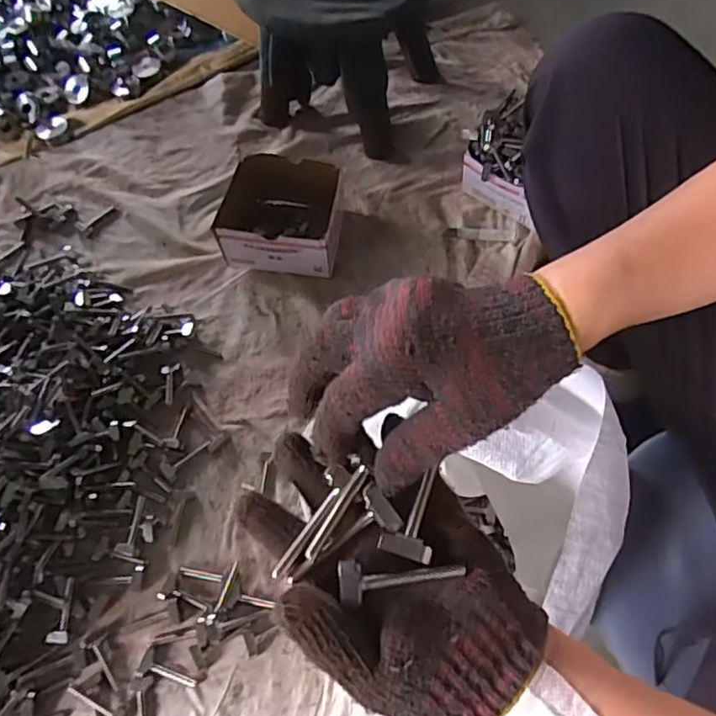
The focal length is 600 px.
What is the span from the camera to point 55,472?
701mm

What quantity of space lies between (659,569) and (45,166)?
3.269 feet

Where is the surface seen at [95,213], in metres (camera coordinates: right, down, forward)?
(-0.384, -0.216, 0.915)

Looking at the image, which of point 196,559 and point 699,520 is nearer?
point 699,520

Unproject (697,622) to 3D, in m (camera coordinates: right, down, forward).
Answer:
(0.255, 0.198, 0.448)

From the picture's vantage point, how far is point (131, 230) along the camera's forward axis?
893 mm

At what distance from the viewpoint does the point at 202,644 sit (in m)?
0.644

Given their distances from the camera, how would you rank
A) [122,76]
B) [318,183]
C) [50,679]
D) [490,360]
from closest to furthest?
[490,360], [50,679], [318,183], [122,76]

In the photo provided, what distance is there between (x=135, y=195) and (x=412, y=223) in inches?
16.51

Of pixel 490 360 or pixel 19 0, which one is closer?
pixel 490 360

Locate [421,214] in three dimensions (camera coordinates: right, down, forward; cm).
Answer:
(9.4, -21.0, 85.8)

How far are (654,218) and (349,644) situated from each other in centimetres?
25.4

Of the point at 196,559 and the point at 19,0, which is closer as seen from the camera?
the point at 196,559

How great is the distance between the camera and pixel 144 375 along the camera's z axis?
77.5 centimetres

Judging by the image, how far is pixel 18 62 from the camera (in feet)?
3.464

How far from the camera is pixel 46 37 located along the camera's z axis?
106.8 centimetres

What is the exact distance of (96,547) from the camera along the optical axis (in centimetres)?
69.4

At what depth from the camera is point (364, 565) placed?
29.9 centimetres

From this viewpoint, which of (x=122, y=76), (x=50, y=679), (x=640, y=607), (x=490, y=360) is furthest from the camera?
(x=122, y=76)

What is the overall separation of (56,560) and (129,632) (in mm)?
111

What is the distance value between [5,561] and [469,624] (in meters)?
0.575

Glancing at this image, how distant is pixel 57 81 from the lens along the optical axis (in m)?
1.042
